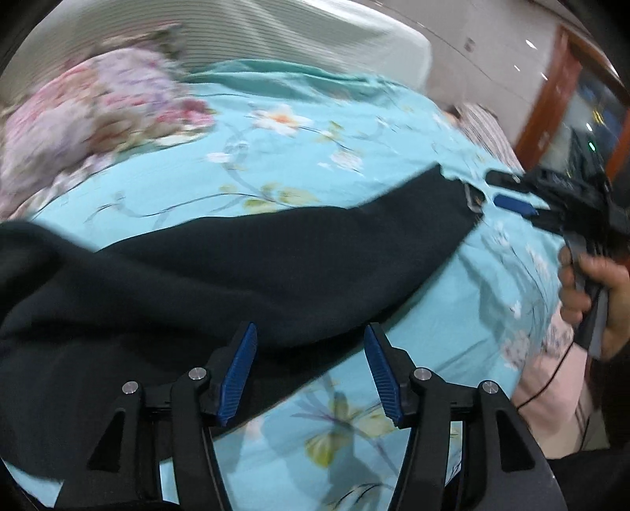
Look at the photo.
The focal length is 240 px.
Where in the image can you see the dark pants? [244, 267]
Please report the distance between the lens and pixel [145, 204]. 21.8 centimetres
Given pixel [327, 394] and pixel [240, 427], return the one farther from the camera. pixel [327, 394]
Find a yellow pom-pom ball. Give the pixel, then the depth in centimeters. I can't find the yellow pom-pom ball in this picture.
